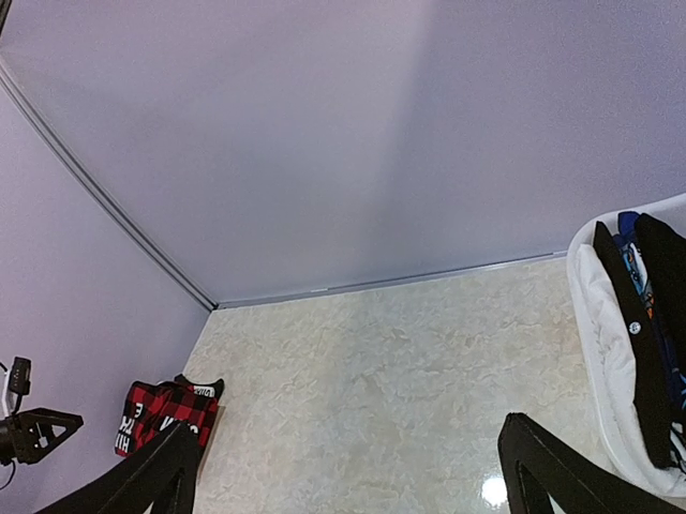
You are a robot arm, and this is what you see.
> Which sits closer to the camera, point (193, 74) or the white plastic basket seen at (585, 323), in this frame? Reply in plain English.
The nearer one is the white plastic basket seen at (585, 323).
> Is it point (257, 157) or point (578, 242) that's farther from the camera? Reply in plain English.
Point (257, 157) is farther.
> What is the depth value of point (46, 339)? Roughly is fine. Reply in plain English.
61 cm or so.
